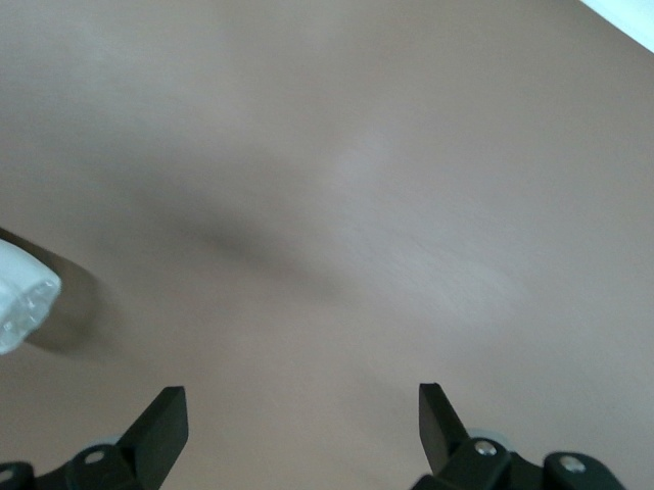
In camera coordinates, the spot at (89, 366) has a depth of 31.9 centimeters.
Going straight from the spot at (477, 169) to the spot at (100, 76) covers 30.0 centimeters.
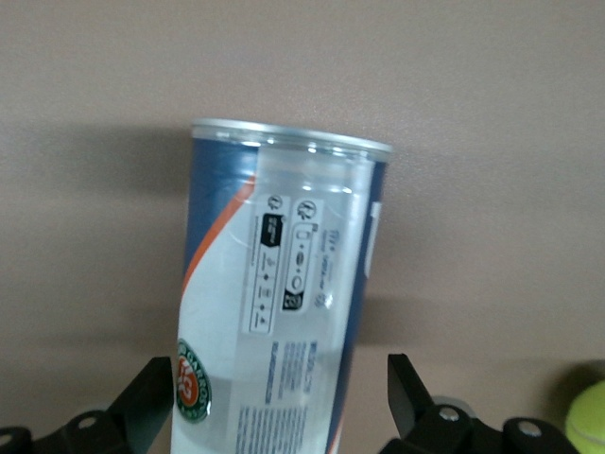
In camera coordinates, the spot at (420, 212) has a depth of 18.0 centimeters.
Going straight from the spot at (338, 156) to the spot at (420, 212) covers 8.7 centimeters.
